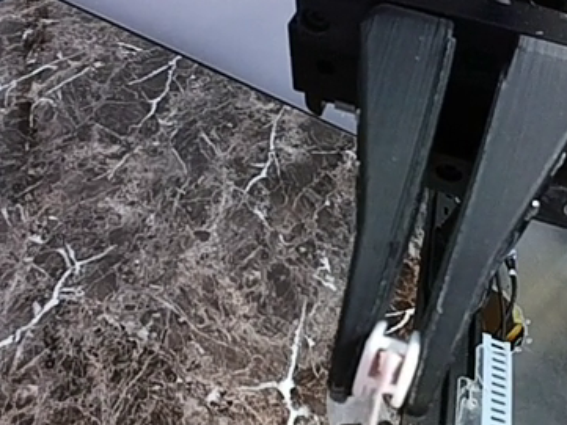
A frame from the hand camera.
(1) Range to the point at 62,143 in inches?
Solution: 22.3
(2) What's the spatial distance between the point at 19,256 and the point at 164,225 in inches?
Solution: 6.0
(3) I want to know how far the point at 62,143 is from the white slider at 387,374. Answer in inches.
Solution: 21.8
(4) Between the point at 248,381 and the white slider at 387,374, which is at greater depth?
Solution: point at 248,381
